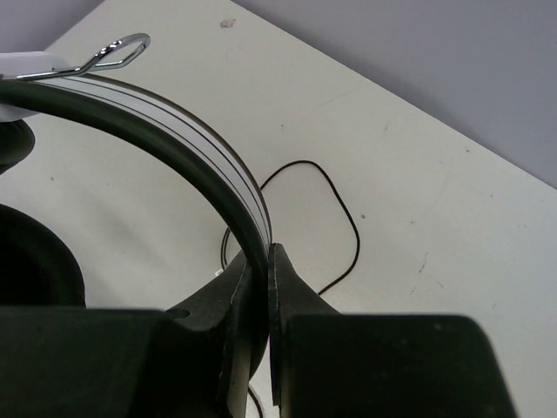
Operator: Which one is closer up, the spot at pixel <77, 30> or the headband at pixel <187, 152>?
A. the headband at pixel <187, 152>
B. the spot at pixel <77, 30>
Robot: A
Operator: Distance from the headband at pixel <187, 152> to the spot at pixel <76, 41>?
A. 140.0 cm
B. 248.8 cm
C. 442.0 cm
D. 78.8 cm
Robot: D
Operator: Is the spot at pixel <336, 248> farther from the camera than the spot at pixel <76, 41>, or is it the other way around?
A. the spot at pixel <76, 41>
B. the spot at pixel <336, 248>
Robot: A
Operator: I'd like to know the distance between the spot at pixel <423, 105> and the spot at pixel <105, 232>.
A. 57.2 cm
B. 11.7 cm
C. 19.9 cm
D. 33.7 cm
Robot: A
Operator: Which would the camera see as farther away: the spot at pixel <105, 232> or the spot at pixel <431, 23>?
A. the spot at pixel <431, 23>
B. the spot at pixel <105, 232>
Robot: B
